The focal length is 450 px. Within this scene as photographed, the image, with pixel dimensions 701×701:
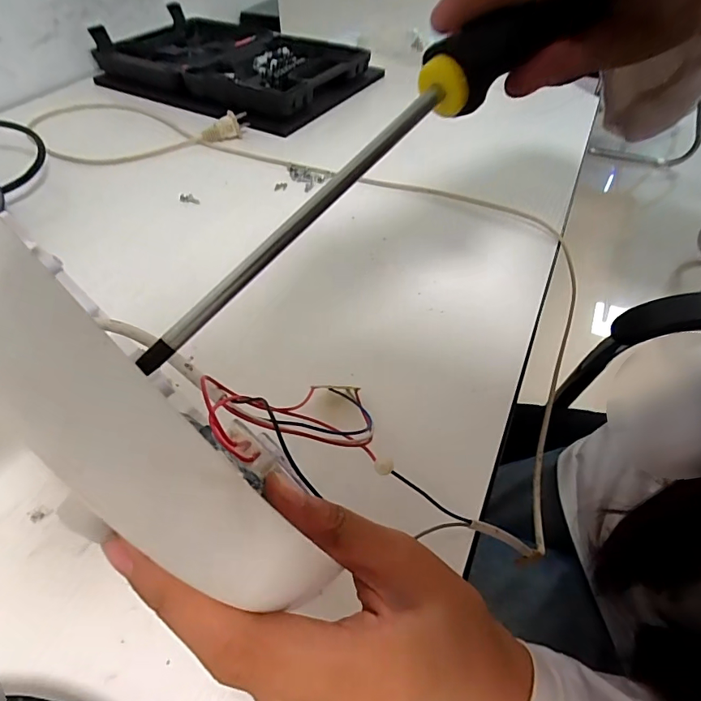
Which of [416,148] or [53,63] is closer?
[416,148]

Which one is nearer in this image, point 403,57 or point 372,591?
point 372,591

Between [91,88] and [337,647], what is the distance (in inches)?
31.86

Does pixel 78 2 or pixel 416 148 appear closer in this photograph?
pixel 416 148

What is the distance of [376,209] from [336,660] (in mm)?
398

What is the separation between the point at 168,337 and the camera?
12.0 cm

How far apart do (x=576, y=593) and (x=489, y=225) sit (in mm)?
317

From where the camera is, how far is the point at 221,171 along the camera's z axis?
487 mm

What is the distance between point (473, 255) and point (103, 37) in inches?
24.85

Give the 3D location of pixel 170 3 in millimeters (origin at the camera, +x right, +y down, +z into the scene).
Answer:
(-290, -561, 750)

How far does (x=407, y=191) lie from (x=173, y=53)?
477 mm

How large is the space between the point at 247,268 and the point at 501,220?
14.22 inches

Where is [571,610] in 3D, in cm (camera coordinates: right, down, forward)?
(16.3, 19.2, 32.8)

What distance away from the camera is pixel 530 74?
149 millimetres

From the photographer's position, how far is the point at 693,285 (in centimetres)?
152.0

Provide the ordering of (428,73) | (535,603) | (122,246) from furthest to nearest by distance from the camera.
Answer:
(122,246) > (535,603) > (428,73)

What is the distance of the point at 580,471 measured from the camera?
1.365ft

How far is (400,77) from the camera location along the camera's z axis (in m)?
0.698

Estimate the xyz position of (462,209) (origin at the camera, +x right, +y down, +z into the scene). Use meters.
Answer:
(0.108, -0.135, 0.439)

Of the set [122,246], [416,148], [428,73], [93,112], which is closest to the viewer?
[428,73]

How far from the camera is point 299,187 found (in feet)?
1.534

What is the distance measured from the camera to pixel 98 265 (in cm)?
38.3

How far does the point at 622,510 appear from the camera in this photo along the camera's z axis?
0.355m
